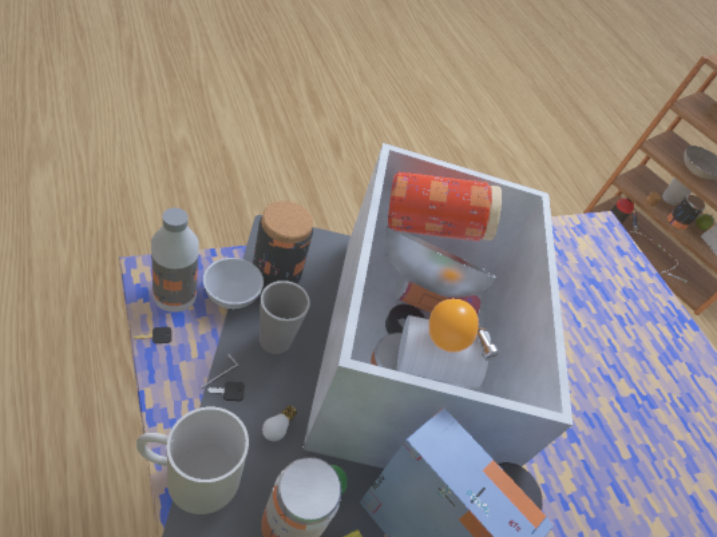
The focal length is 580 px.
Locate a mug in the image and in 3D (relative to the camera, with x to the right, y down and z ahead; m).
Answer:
(201,457), at (-0.191, 0.231, 0.714)

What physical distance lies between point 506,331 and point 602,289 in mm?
349

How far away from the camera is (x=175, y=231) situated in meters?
0.731

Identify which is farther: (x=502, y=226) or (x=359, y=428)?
(x=502, y=226)

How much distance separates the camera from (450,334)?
2.330 ft

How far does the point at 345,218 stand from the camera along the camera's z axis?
1.938 meters

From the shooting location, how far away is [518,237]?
0.908 metres

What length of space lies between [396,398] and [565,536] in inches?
13.80

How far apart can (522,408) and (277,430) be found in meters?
0.307

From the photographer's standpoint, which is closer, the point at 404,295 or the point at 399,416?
the point at 399,416

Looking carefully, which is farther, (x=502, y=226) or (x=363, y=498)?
(x=502, y=226)

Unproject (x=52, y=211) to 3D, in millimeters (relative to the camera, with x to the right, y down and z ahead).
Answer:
(-858, -159, 1673)

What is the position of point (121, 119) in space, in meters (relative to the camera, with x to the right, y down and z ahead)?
(-0.789, -0.497, 1.975)

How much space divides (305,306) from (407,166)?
0.256 meters

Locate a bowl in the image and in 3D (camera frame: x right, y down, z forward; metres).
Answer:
[233,282], at (-0.188, 0.022, 0.889)

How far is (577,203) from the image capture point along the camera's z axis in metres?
2.309

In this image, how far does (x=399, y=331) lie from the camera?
34.73 inches

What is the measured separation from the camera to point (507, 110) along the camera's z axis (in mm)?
2628

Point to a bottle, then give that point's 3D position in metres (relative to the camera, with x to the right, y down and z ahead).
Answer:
(174, 262), at (-0.234, -0.007, 0.754)

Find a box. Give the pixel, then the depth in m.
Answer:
(454, 510), 0.570 m

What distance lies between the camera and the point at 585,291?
3.515ft
